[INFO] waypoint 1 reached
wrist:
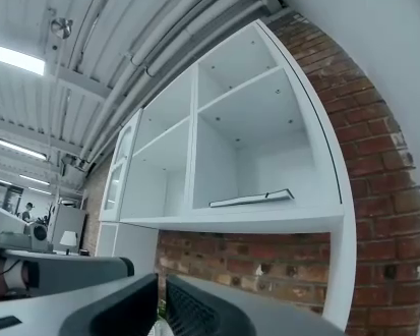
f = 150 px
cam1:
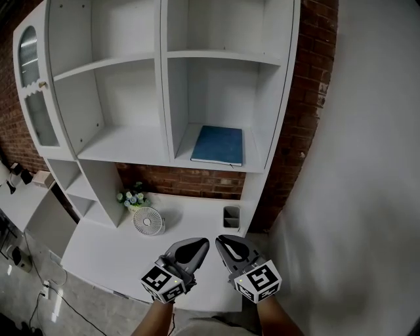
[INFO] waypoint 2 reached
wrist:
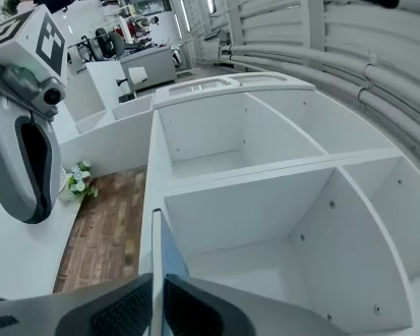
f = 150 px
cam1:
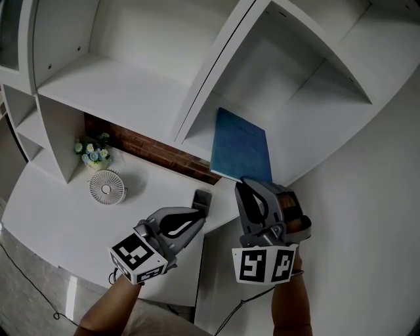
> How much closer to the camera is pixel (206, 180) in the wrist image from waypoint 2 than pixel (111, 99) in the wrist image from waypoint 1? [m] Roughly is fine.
1.2 metres
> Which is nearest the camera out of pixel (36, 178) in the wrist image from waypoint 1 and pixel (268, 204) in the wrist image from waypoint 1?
pixel (268, 204) in the wrist image from waypoint 1
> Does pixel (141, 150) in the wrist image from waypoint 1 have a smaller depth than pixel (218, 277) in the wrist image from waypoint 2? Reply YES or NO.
NO
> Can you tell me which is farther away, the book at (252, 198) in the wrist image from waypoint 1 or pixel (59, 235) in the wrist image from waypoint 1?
pixel (59, 235) in the wrist image from waypoint 1
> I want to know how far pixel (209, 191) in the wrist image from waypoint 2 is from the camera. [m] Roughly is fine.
0.2 metres
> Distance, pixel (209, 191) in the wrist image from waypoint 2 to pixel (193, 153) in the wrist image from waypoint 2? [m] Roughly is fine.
0.5 metres
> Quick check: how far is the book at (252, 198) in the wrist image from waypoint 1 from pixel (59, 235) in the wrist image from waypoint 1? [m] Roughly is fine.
2.9 metres
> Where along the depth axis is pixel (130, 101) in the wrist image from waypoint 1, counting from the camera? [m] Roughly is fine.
1.5 metres
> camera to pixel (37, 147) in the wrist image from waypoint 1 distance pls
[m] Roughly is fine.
2.0 metres
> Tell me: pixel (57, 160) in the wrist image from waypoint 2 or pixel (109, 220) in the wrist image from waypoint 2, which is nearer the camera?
pixel (57, 160) in the wrist image from waypoint 2
